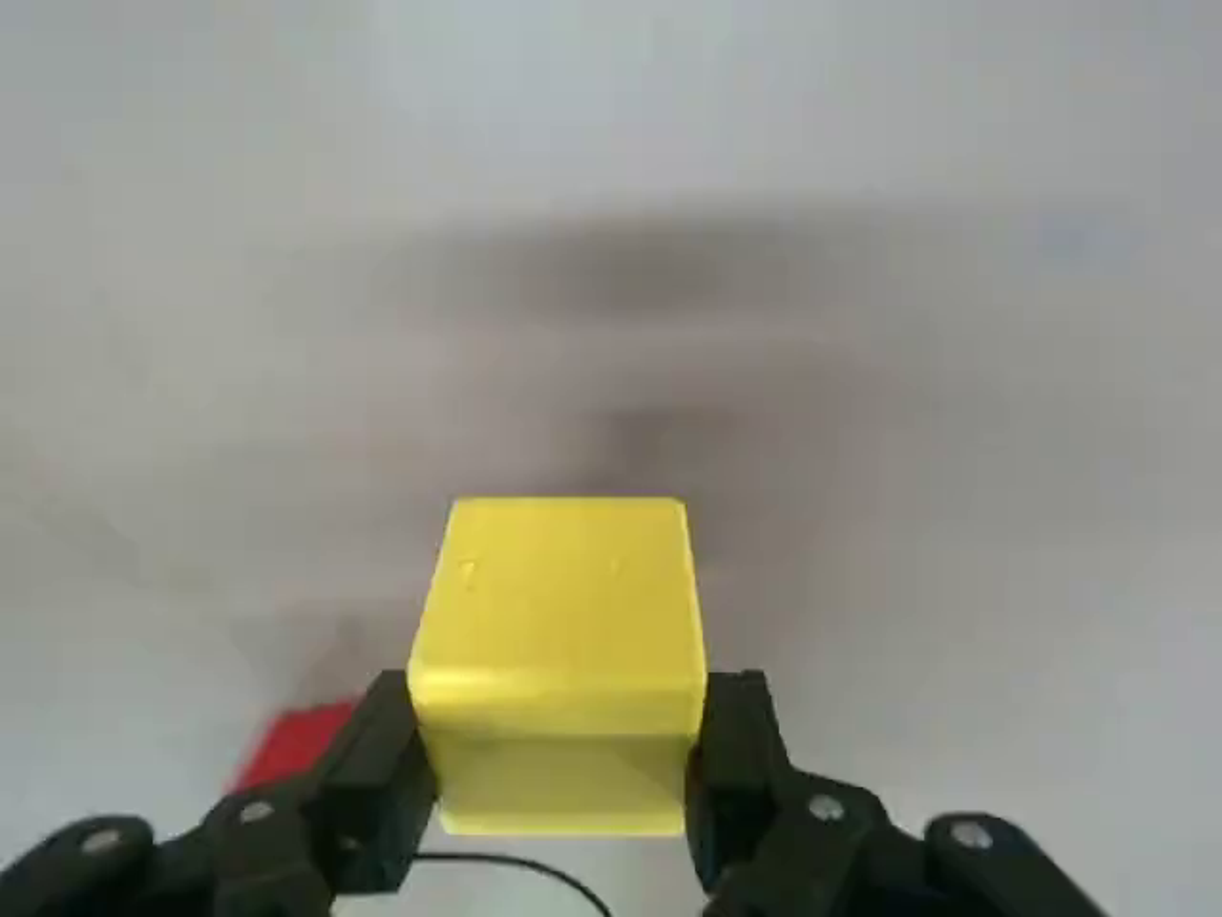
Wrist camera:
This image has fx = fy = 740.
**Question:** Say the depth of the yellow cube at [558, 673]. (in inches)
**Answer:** The yellow cube at [558, 673] sits about 4.5 in away.

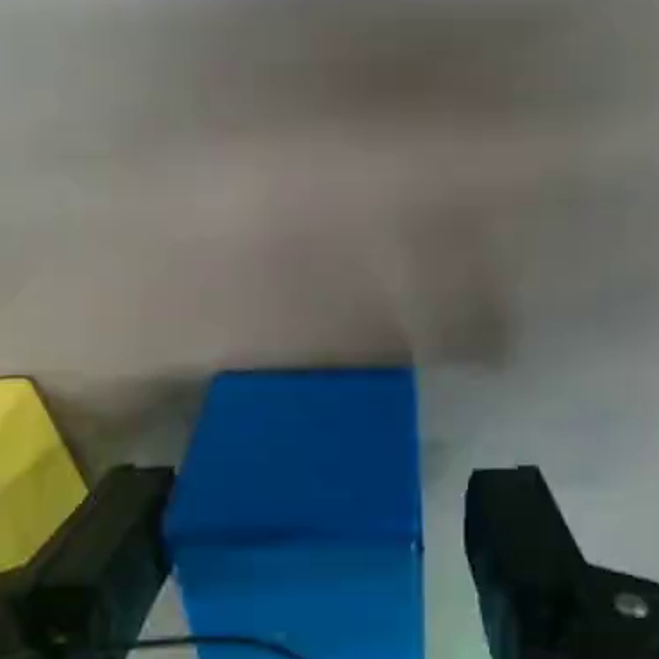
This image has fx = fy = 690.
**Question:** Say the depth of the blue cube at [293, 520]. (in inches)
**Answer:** The blue cube at [293, 520] sits about 4.9 in away.

